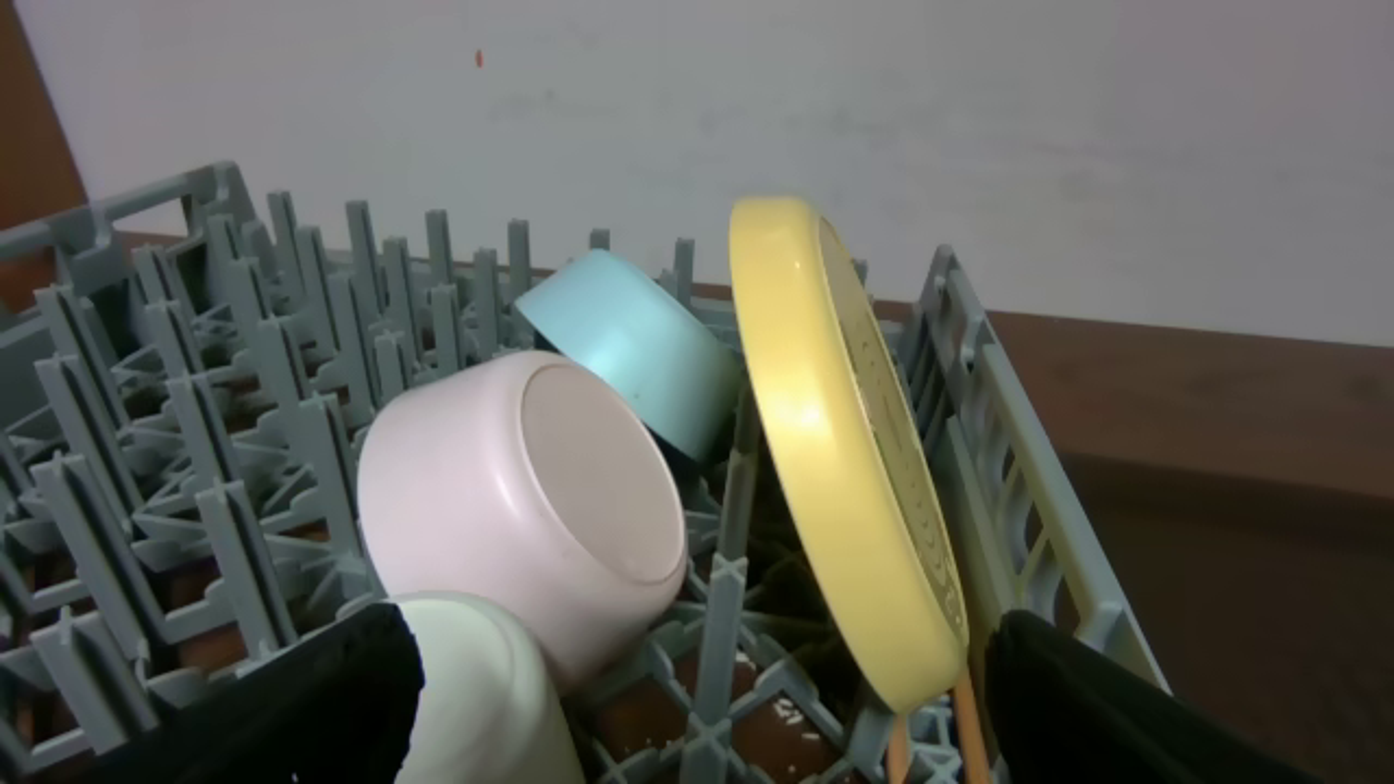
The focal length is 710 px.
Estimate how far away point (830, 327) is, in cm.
18.7
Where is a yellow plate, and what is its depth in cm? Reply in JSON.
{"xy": [835, 412], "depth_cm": 17.6}
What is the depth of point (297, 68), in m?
0.543
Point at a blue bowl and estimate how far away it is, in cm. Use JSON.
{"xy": [597, 308], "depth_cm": 30.3}
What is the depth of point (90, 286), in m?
0.388
